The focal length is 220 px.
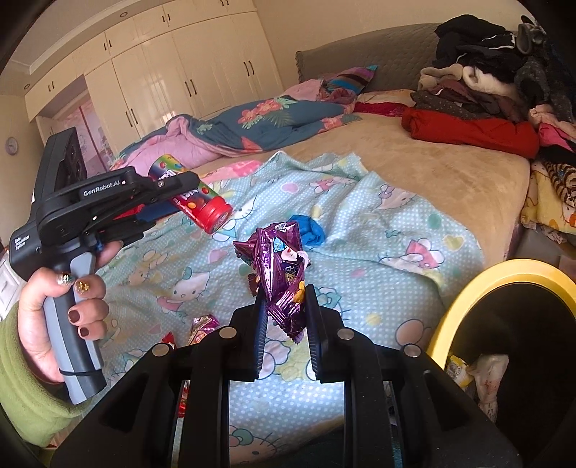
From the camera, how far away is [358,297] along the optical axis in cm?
23.0

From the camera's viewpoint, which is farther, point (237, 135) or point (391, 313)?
point (237, 135)

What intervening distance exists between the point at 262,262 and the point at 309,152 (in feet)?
2.236

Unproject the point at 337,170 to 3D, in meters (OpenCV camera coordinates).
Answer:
(0.114, -0.146, 0.466)

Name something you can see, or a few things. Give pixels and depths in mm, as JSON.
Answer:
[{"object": "pink-gold wrapper", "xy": [203, 324], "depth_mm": 225}, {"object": "red wrapper", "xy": [168, 338], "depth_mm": 241}, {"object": "crumpled purple foil wrapper", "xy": [281, 270], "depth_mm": 111}, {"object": "blue crumpled wad", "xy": [308, 230], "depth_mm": 318}]

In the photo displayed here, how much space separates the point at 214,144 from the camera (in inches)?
38.28

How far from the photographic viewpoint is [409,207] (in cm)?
28.3

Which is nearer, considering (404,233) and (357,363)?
(357,363)

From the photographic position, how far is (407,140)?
60.1 cm

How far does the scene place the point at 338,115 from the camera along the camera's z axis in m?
0.960

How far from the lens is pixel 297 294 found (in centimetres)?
10.6

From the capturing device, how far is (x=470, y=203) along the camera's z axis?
28.8 cm

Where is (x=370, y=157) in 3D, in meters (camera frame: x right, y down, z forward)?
(0.231, -0.219, 0.552)

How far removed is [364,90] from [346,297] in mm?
1602

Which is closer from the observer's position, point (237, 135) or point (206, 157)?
point (237, 135)

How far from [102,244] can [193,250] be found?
10.42 inches

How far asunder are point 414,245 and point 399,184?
0.211 meters

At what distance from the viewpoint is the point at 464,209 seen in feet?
0.933
